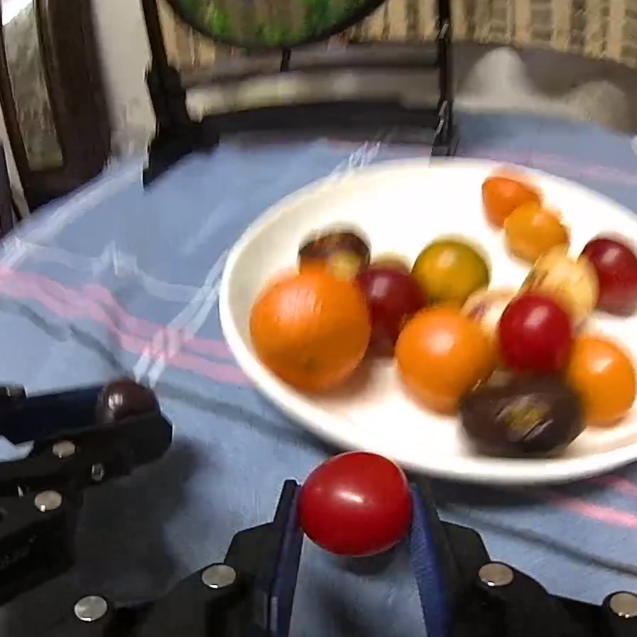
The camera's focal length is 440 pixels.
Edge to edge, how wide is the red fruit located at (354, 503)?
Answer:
I'd estimate 3.0 cm.
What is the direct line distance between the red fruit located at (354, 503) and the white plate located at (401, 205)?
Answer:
Around 23.9 cm, point to point.
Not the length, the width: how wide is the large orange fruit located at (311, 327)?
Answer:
The large orange fruit located at (311, 327): about 4.3 cm.
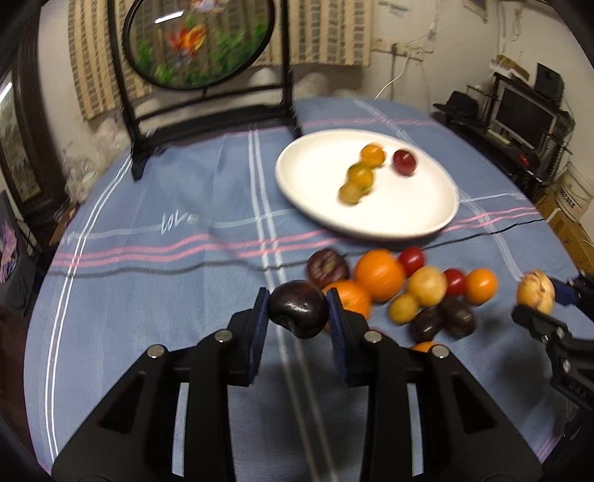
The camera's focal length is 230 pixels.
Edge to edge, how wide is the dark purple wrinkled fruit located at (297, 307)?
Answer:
I'd estimate 3.0 cm.
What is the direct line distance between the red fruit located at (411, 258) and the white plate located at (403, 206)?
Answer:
Around 10.2 cm, point to point.
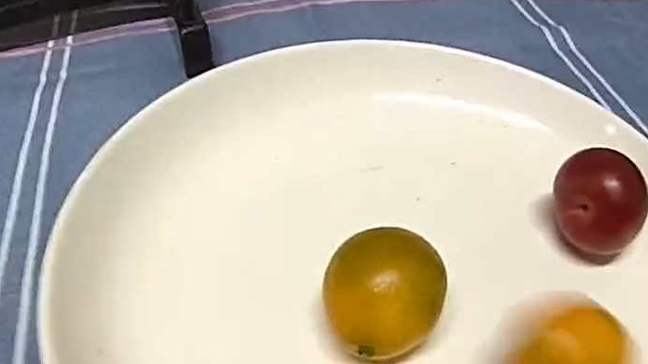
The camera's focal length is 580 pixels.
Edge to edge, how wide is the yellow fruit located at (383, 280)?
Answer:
I'd estimate 3.8 cm.
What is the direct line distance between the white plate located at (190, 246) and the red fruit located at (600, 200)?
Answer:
Around 15.6 cm, point to point.
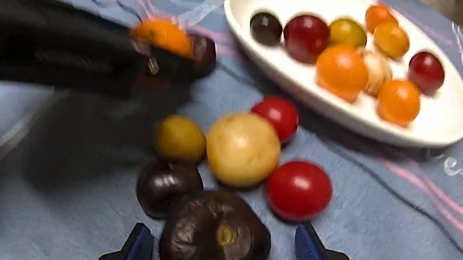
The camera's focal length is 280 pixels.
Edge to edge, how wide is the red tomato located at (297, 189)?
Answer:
I'd estimate 3.1 cm.
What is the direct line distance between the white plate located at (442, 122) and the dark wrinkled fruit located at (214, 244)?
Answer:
Around 22.6 cm, point to point.
